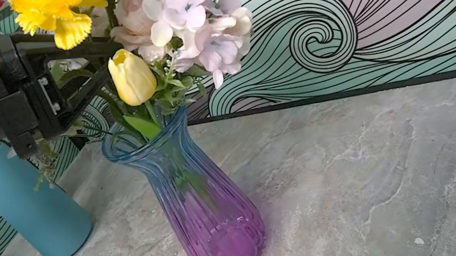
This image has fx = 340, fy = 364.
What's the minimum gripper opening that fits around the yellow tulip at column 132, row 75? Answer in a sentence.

The width across the yellow tulip at column 132, row 75 works out to 0.030 m.

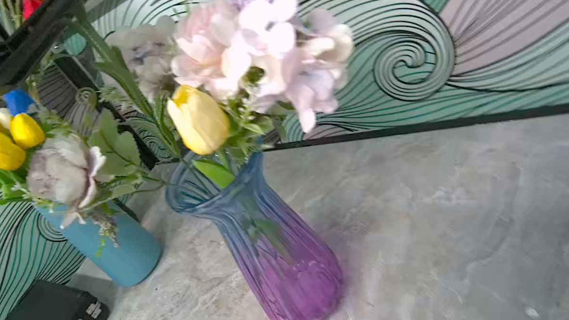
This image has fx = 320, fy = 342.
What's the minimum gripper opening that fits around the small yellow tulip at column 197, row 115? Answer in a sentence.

The width across the small yellow tulip at column 197, row 115 works out to 0.029 m.

